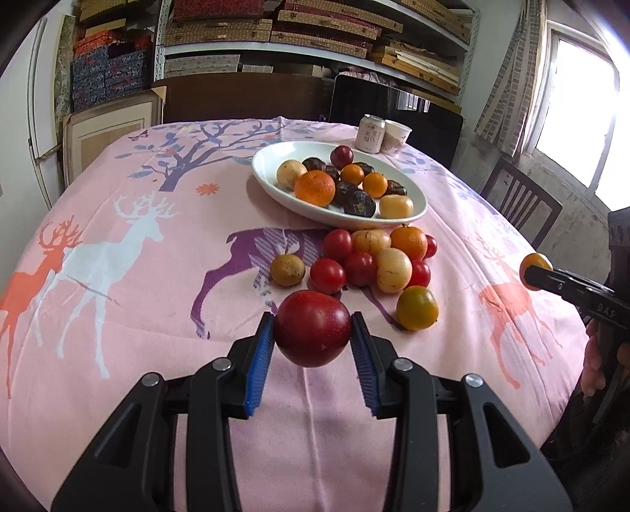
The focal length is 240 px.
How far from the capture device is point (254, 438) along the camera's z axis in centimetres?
11.3

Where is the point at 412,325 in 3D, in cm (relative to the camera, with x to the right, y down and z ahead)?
(8.2, 5.3, 18.0)

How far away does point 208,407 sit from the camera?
0.055 m

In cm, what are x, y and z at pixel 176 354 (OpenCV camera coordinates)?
(-9.4, 6.6, 14.1)

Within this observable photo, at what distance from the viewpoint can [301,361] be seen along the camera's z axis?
10.8 cm

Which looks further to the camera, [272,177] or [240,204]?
[272,177]

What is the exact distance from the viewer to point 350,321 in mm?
114

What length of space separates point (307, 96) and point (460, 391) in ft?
4.434

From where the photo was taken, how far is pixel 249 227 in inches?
10.06

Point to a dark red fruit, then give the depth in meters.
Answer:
(312, 328), 0.103 meters

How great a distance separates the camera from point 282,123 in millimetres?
581

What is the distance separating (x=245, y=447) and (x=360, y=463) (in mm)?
70

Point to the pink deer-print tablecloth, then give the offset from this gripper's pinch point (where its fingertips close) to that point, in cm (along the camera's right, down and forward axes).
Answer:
(118, 315), offset (-15.4, 1.0, 1.5)

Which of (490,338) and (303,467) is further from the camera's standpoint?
(490,338)

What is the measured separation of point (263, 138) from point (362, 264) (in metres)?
0.424

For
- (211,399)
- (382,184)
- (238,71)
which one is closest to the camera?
(211,399)

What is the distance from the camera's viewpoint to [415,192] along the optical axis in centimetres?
34.4

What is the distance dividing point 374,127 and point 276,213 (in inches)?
15.13

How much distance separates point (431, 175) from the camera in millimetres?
489
